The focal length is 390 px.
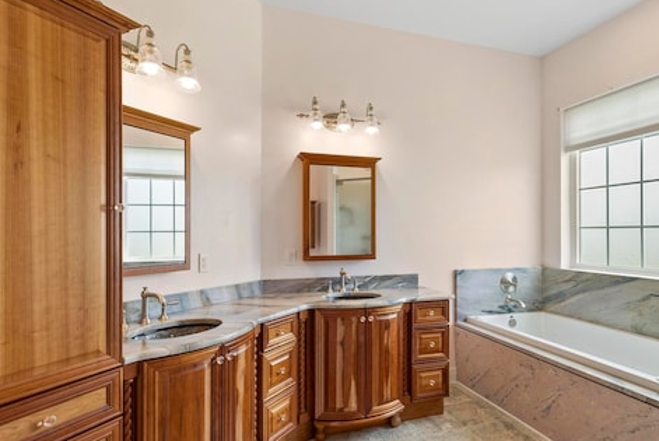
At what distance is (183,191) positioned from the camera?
7.38 feet

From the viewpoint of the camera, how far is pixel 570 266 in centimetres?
330

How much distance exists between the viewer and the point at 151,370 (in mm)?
1506

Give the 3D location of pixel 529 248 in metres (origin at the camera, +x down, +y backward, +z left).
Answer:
(0.26, -3.44, -1.85)

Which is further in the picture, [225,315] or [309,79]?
[309,79]

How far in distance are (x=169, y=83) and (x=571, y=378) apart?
9.17 ft

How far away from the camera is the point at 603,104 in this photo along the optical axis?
9.70ft

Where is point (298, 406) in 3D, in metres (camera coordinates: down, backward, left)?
(1.13, -2.35, 0.18)

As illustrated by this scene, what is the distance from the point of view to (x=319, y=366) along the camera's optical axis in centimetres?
238

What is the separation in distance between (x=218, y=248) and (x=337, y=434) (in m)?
1.41

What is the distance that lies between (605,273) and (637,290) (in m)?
0.29

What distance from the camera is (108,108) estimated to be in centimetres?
139

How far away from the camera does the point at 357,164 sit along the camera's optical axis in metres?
2.97

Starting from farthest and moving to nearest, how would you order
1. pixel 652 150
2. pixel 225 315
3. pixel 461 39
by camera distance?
pixel 461 39
pixel 652 150
pixel 225 315

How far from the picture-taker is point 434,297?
264 centimetres

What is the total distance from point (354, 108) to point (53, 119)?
213cm

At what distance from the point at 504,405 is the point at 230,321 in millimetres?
2042

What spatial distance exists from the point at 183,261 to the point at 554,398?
7.63 ft

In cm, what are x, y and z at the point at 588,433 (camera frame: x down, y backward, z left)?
(116, -199, -141)

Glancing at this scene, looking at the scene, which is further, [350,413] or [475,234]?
[475,234]

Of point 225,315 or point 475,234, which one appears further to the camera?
point 475,234

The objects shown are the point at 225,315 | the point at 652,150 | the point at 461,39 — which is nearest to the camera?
the point at 225,315

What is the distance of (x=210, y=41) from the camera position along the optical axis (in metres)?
2.44
